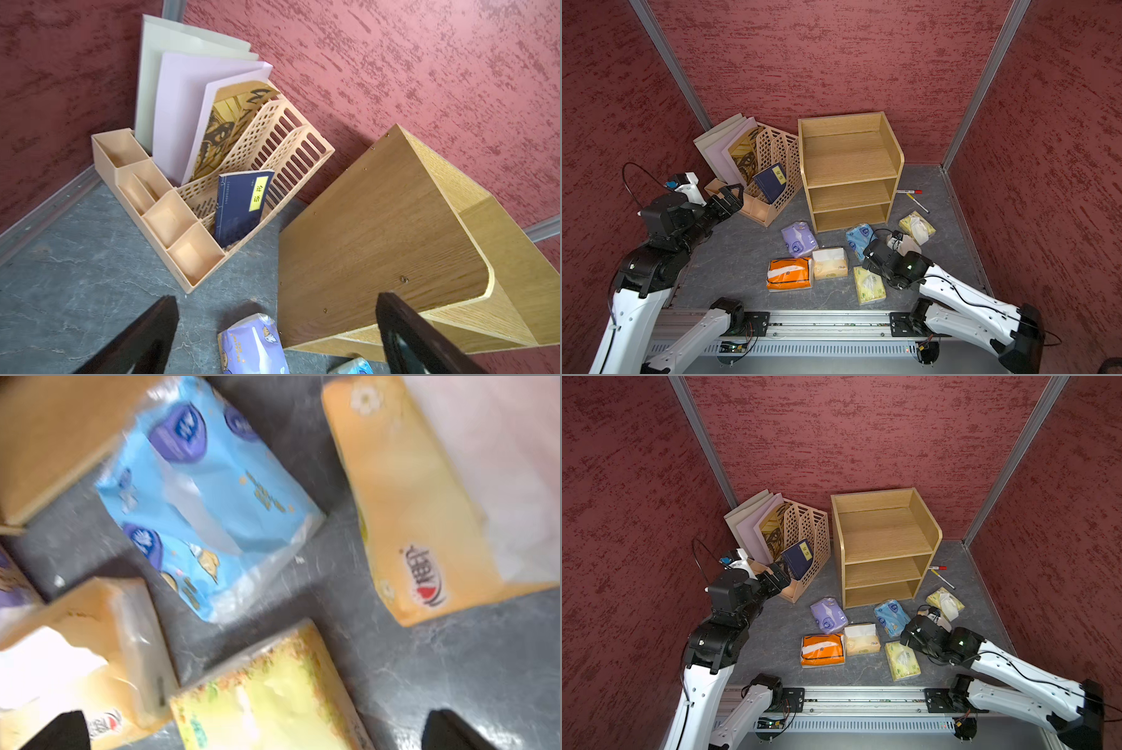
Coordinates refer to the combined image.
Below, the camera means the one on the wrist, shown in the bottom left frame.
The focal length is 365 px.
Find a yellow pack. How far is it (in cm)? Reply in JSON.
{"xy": [406, 501], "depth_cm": 17.2}
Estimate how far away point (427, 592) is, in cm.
16.9
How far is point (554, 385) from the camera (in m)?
0.157
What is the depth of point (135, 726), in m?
0.221
